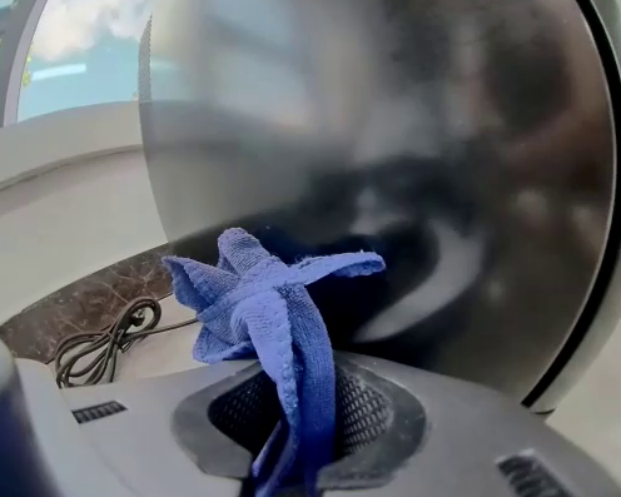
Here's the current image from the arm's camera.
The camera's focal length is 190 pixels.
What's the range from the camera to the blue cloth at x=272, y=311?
roughly 3.0 in

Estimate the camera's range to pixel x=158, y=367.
roughly 6.0 in

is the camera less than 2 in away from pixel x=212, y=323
no

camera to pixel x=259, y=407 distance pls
roughly 2.8 in

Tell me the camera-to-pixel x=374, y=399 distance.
roughly 2.3 in

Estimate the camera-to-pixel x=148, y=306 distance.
roughly 8.5 in

